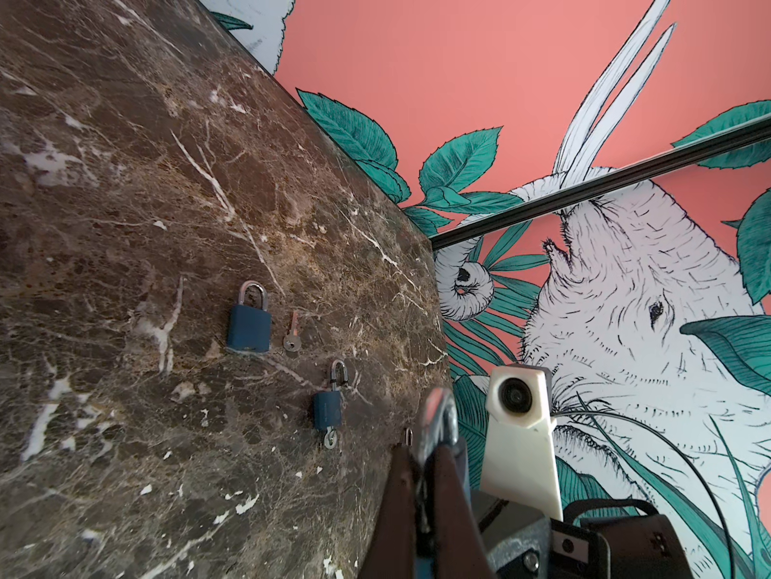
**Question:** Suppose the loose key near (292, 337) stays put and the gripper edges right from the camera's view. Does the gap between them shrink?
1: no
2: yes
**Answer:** 1

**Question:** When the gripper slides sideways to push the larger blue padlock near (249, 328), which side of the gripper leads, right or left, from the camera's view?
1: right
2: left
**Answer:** 2

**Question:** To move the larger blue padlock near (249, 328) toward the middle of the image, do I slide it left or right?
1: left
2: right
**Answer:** 2

